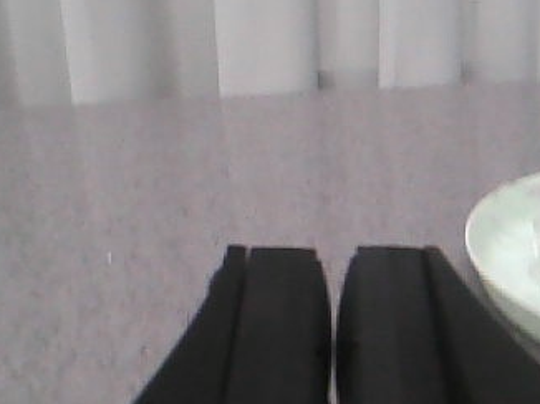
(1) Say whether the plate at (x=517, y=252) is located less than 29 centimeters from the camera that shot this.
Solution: no
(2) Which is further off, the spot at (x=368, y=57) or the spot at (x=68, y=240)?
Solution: spot at (x=368, y=57)
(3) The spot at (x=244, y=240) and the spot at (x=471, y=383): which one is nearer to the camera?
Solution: spot at (x=471, y=383)
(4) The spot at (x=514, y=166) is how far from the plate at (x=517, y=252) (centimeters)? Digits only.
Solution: 13.8
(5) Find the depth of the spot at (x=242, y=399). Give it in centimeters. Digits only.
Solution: 8.4
